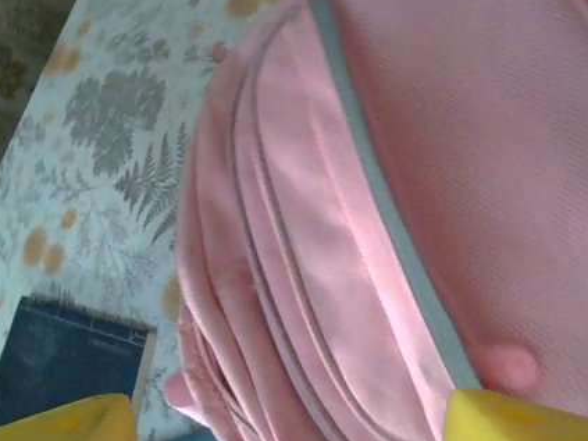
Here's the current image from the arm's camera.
Prompt: The surface at 57,59 and the surface at 230,85: which one is nearer to the camera?
Response: surface at 230,85

Prompt: Tell me how far it is between the surface at 562,49 and the surface at 230,85. I need it in centimeters. Number only.
Response: 16.9

Prompt: Report the depth value at the surface at 388,106. I need it in centimeters. Number only.
Response: 22.6

Prompt: Estimate depth: the surface at 562,49. I need it in centimeters. Number only.
Response: 20.3

Prompt: What's the z-distance of the surface at 471,111 from the camera? I need it in centimeters. Number only.
Response: 21.2

Prompt: How far away does the surface at 281,387 sit from the point where this was shot? I need it in centimeters. Number only.
Response: 24.4

